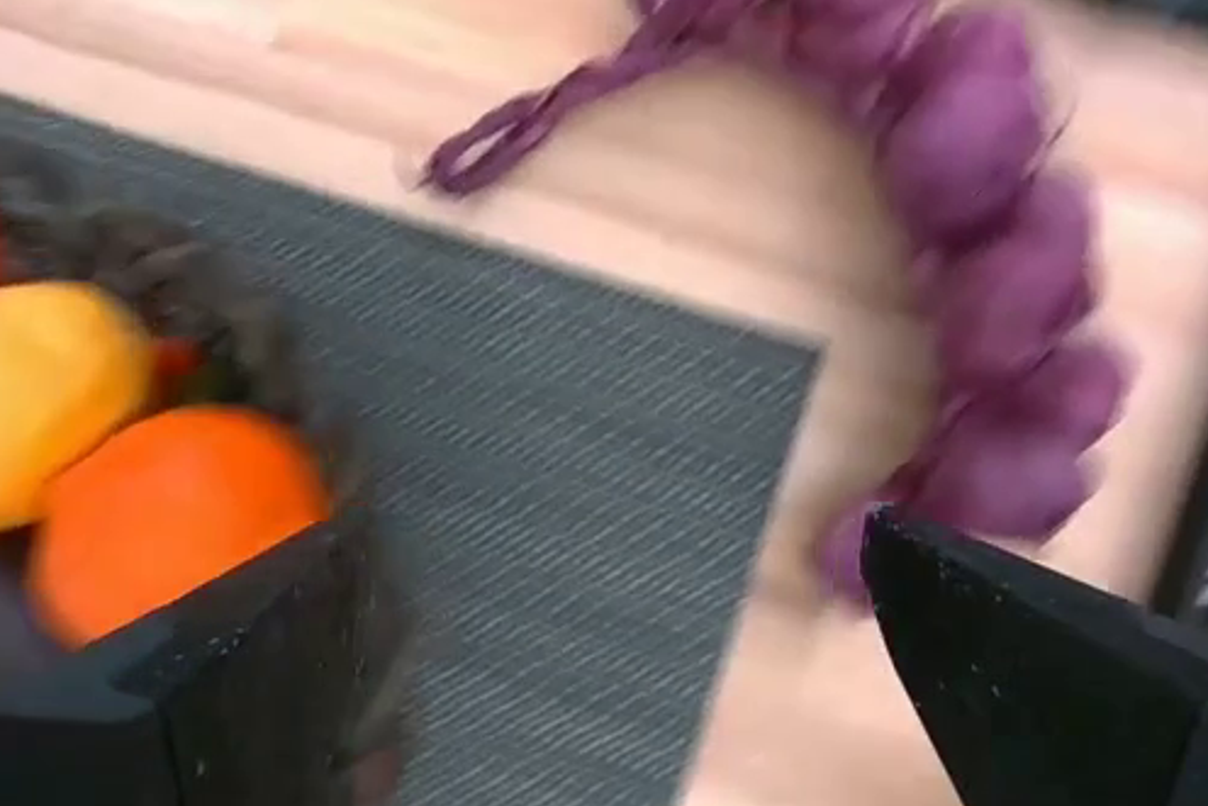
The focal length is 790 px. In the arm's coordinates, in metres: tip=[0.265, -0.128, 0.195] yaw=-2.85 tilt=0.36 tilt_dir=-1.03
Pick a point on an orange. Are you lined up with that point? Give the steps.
Orange: at (176, 517)
Going straight down, the gripper lands at: (634, 442)
Gap right in the picture ≈ -0.107 m
Gap up in the picture ≈ -0.010 m
Picture right, in the arm's axes = (cos(yaw), sin(yaw)) = (cos(-2.85), sin(-2.85)) = (-0.958, -0.287)
Picture up, in the arm's axes = (-sin(yaw), cos(yaw)) = (0.287, -0.958)
Move = gap right × picture right + gap up × picture up = -0.107 × (-0.958, -0.287) + (-0.010) × (0.287, -0.958) = (0.100, 0.040) m
New position = tip + move = (0.265, -0.128) + (0.100, 0.040) = (0.365, -0.088) m
Length of the move = √(0.100² + 0.040²) = 0.108 m
Lined up (within 0.02 m)? 0.108 ≥ 0.02, so no
